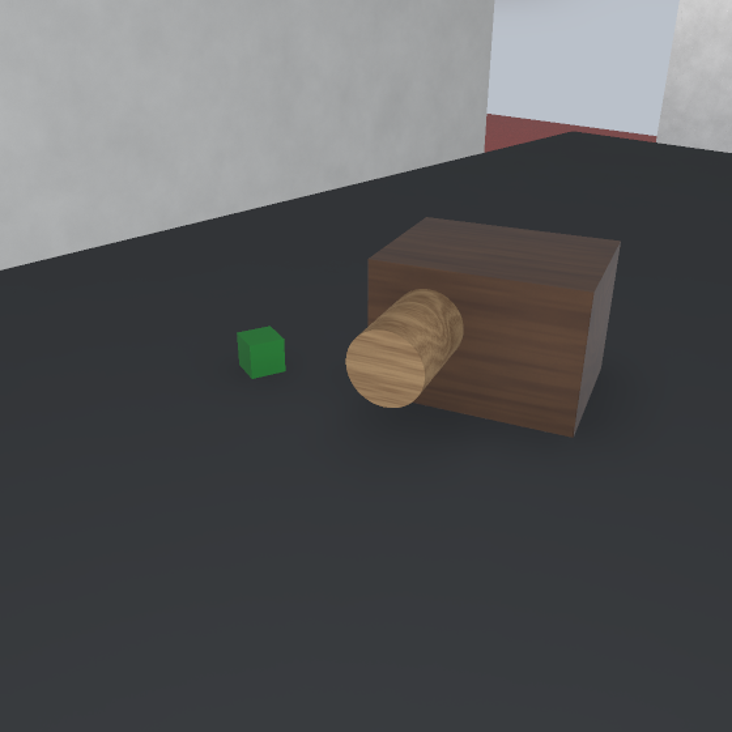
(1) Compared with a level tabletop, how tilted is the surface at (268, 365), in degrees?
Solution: 90 degrees
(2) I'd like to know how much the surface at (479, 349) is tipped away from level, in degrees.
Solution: 90 degrees
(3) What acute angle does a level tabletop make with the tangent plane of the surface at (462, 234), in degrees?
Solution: 0 degrees
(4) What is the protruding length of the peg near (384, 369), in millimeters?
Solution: 50 millimetres
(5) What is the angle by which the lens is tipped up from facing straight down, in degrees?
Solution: 63 degrees
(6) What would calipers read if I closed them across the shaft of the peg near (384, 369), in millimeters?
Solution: 35 millimetres
